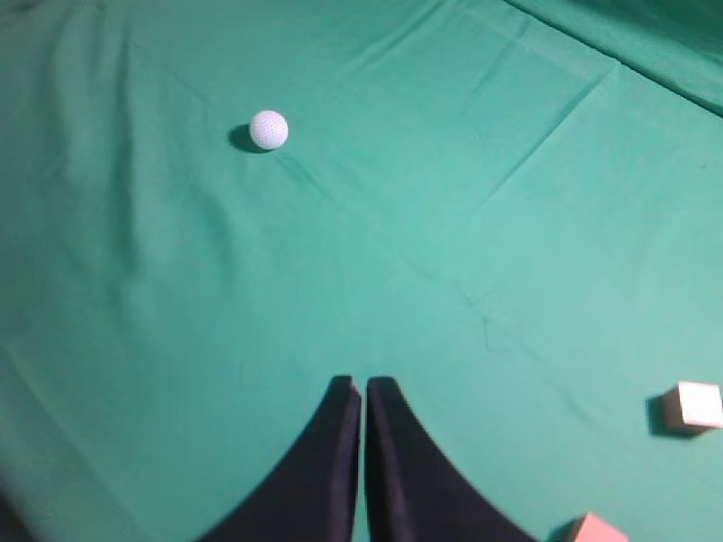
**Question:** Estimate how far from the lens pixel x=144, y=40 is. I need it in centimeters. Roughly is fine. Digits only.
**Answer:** 73

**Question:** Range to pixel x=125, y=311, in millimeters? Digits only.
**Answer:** 522

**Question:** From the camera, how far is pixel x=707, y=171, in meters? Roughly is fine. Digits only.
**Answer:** 0.58

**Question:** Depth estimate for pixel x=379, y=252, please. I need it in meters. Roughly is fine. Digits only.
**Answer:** 0.55

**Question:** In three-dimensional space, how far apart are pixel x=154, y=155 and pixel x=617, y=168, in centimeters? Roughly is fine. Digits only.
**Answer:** 50

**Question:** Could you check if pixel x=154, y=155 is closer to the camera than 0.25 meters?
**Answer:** No.

